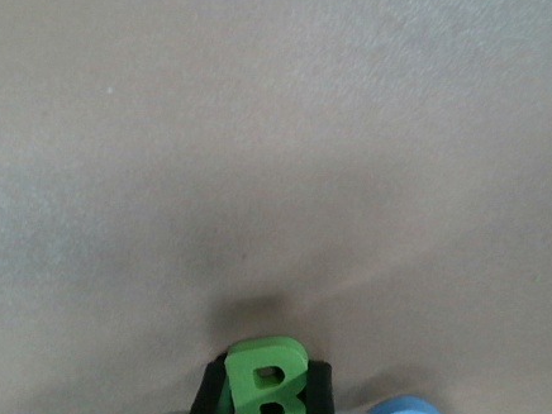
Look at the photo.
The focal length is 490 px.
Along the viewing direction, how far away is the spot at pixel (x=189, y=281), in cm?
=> about 15.6 centimeters
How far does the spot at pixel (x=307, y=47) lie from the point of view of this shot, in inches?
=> about 5.6 inches
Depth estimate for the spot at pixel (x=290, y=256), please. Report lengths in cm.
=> about 15.3 centimeters
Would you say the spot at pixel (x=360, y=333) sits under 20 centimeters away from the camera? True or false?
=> true
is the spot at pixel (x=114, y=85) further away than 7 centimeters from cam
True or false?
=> true
